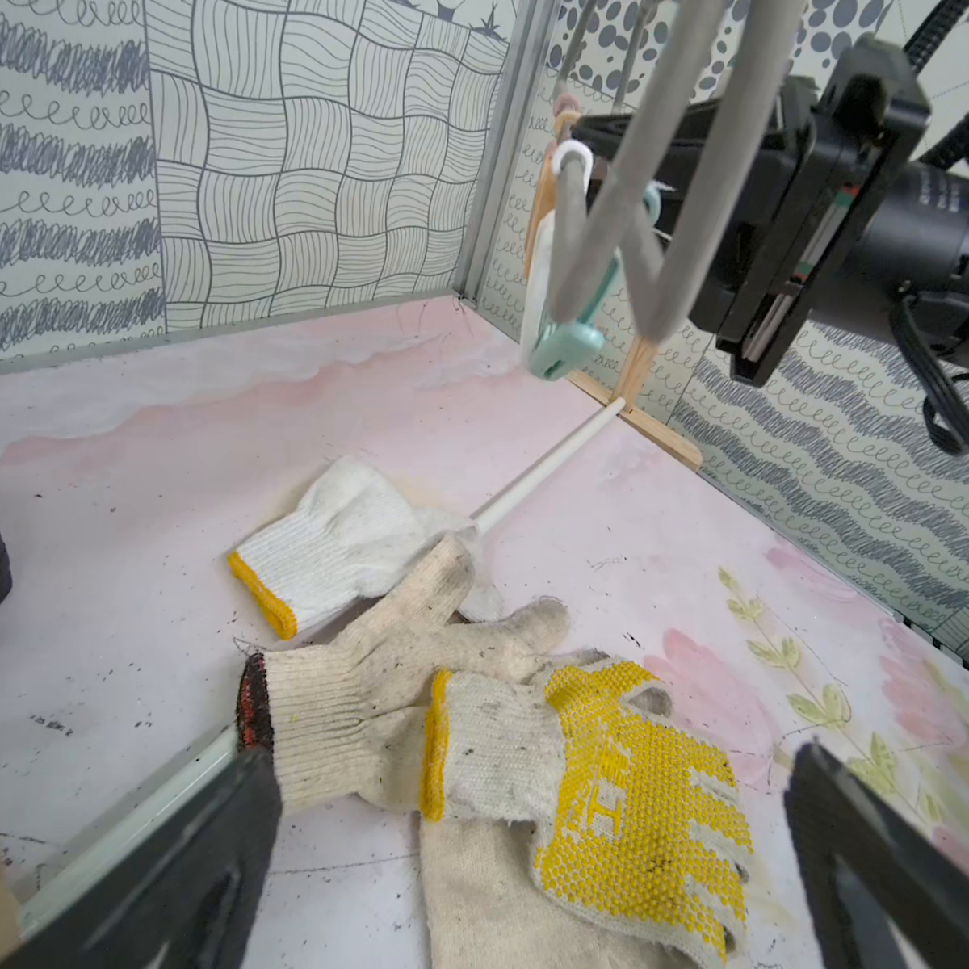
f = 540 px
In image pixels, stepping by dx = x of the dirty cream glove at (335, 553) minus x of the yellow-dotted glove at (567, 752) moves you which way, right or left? left
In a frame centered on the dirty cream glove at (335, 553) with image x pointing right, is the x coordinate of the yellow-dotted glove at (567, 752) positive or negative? positive
